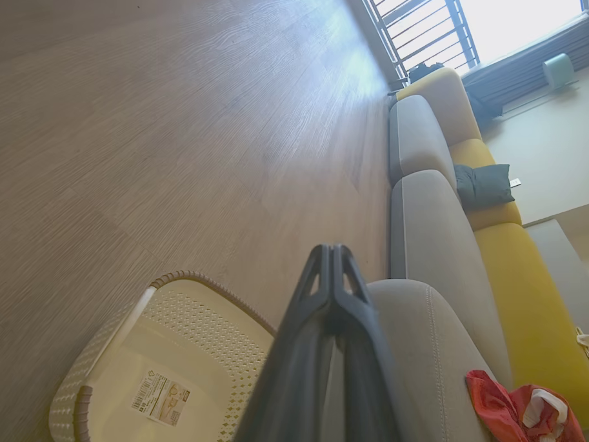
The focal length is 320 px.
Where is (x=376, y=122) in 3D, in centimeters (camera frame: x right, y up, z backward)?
(58.9, 71.3, -222.2)

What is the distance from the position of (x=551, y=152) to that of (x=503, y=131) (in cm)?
63.8

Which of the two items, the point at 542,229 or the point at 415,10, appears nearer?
the point at 542,229

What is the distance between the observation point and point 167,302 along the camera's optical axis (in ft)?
1.627

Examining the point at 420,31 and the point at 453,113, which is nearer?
the point at 453,113

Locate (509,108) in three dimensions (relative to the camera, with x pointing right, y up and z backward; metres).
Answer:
(2.273, 1.205, -3.024)

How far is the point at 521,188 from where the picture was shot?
7.348 ft

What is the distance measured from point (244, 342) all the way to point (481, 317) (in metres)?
0.894

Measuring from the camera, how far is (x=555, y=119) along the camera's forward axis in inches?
98.68

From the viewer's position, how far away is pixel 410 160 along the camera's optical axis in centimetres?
187.4

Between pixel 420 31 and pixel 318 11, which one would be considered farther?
pixel 420 31

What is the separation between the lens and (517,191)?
7.373 feet

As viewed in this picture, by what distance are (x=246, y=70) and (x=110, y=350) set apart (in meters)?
0.942

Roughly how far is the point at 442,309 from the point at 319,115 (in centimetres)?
102.5

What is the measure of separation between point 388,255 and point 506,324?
643 mm

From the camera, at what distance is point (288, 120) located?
114.9 cm

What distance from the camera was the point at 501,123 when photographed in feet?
9.644

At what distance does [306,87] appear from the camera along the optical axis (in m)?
1.403

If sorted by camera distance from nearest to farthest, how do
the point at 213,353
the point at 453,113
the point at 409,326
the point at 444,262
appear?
the point at 213,353, the point at 409,326, the point at 444,262, the point at 453,113

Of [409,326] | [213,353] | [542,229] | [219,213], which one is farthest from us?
[542,229]

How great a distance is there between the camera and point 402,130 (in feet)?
7.220

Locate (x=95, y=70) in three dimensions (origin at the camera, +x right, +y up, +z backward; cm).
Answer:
(-36.9, 28.2, -62.5)

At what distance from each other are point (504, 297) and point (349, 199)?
3.142 ft
